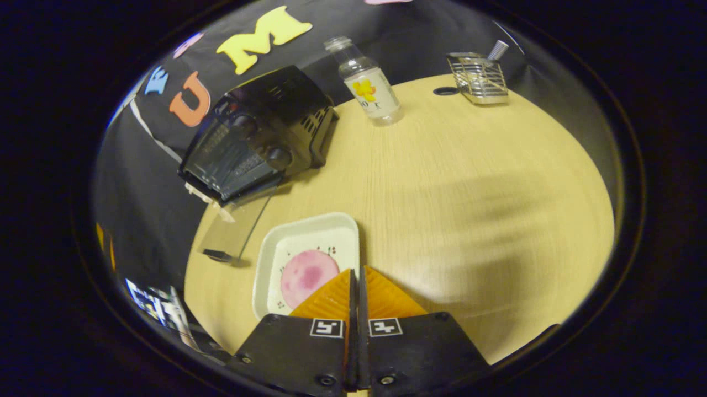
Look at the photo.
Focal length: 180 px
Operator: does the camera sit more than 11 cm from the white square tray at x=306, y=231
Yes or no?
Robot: yes
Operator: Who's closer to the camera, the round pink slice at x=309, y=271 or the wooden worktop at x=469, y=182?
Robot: the wooden worktop
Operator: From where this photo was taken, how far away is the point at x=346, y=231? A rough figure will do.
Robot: 18 cm
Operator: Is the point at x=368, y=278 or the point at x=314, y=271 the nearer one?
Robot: the point at x=368, y=278
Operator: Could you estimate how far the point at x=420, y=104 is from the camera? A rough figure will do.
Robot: 25 cm
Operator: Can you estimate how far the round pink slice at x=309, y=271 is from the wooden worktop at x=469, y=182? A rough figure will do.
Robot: 19 cm
